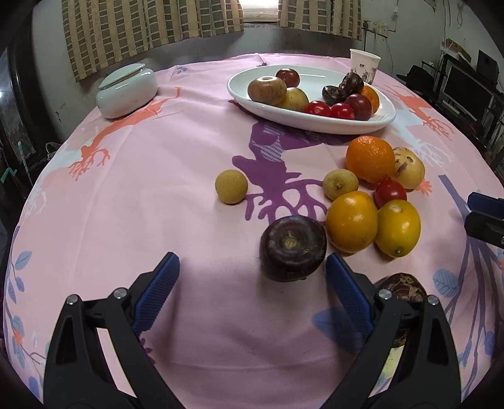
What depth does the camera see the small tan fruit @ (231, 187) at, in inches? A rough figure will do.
6
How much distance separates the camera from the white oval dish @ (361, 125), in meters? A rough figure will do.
0.16
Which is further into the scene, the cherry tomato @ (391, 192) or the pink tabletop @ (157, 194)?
pink tabletop
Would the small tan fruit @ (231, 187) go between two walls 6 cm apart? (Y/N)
Y
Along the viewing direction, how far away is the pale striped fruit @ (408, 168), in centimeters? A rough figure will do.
14
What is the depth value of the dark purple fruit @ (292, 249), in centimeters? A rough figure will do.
11
